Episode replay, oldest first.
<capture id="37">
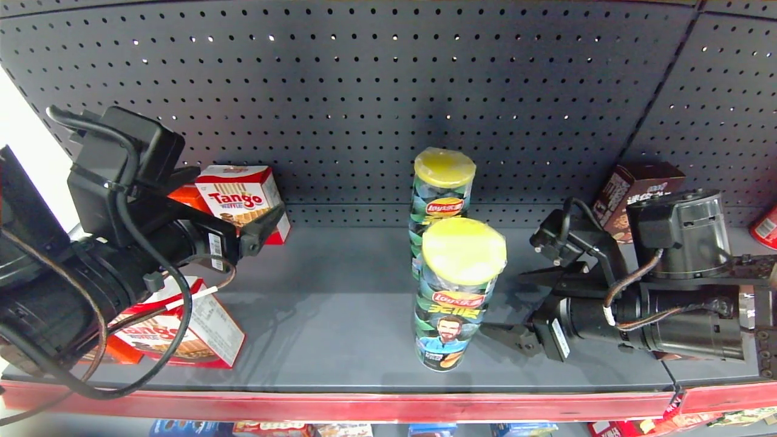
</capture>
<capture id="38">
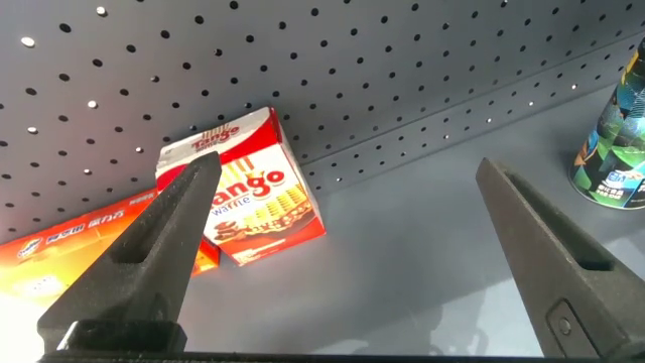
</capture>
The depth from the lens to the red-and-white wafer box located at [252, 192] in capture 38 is 0.28 meters.
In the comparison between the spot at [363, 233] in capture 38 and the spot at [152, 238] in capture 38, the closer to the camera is the spot at [152, 238] in capture 38.
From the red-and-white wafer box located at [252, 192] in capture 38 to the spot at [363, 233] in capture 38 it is 0.12 meters.
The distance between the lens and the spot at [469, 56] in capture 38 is 0.30 meters.
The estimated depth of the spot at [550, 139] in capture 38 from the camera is 0.35 meters.
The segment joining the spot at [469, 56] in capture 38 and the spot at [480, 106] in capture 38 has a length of 0.06 meters.
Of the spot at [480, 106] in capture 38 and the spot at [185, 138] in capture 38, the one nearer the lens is the spot at [185, 138] in capture 38.
